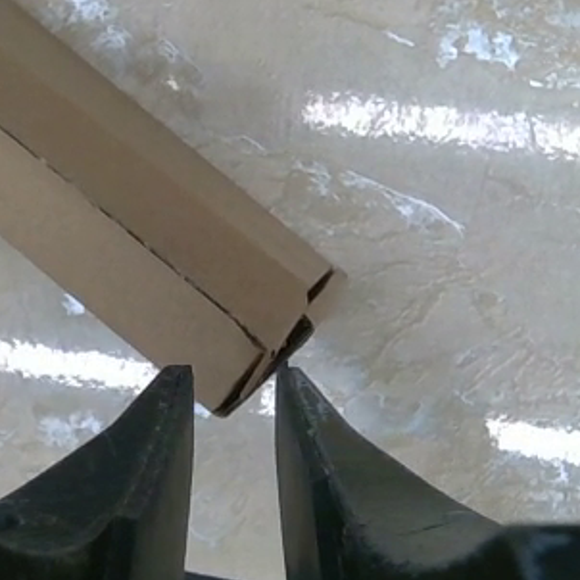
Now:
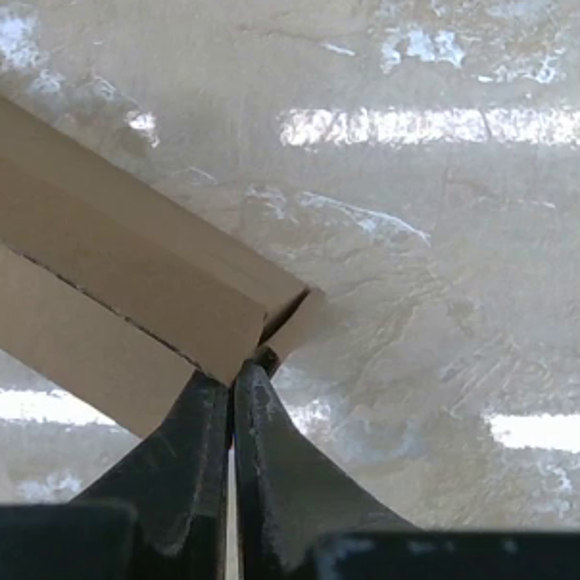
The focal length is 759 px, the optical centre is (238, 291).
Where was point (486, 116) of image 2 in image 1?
[532, 119]
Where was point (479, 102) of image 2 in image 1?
[527, 105]
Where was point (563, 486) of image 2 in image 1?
[560, 478]
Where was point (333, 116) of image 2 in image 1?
[385, 102]
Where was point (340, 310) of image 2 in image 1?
[370, 288]
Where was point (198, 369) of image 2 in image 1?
moved
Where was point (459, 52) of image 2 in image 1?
[514, 55]
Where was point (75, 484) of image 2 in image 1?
[96, 426]
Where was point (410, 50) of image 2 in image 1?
[467, 48]
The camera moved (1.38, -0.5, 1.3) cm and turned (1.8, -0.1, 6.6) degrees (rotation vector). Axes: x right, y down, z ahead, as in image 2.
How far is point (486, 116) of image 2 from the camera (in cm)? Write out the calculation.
In image 1: (532, 119)
Lens distortion: small
With the camera's turn undone = (532, 119) rotated by (-1.8, 0.1, -6.6) degrees = (511, 111)
Disparity in x = 511 - 486 = 25 px
Pixels from centre = 511 - 238 = 273 px
Depth = (focal length * move right - pixels from centre * move ahead) / disparity = (759 * 1.38 - 273 * 1.3) / 25 = (1047.42 - 354.9) / 25 = 692.52 / 25 = 27.7 cm
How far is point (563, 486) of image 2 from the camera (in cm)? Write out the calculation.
In image 1: (560, 478)
Lens distortion: small
With the camera's turn undone = (560, 478) rotated by (-1.8, 0.1, -6.6) degrees = (585, 465)
Disparity in x = 585 - 563 = 22 px
Pixels from centre = 585 - 238 = 347 px
Depth = (focal length * move right - pixels from centre * move ahead) / disparity = (759 * 1.38 - 347 * 1.3) / 22 = (1047.42 - 451.1) / 22 = 596.32 / 22 = 27.1 cm
